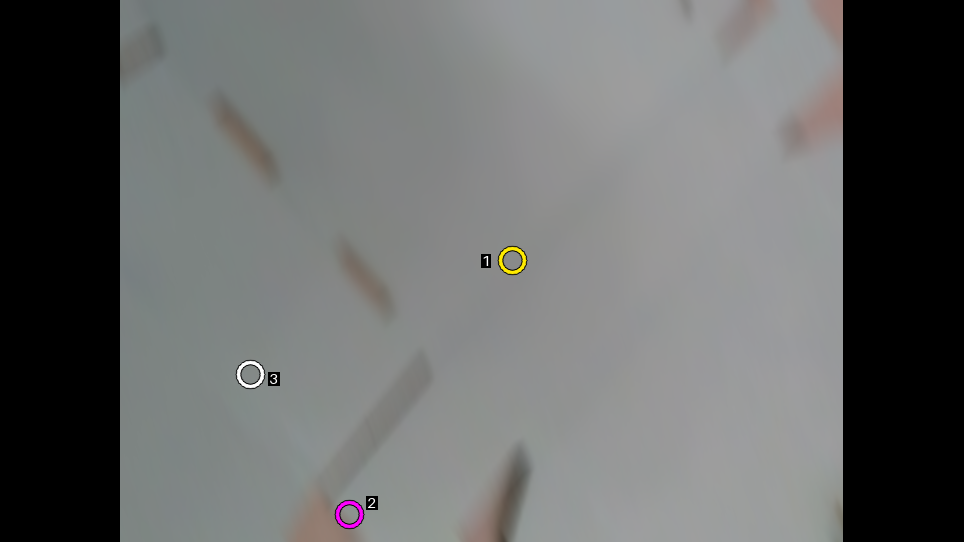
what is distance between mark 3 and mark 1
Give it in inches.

approx. 3.4in

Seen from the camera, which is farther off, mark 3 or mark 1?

mark 1

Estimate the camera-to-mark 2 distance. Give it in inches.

approx. 7.8in

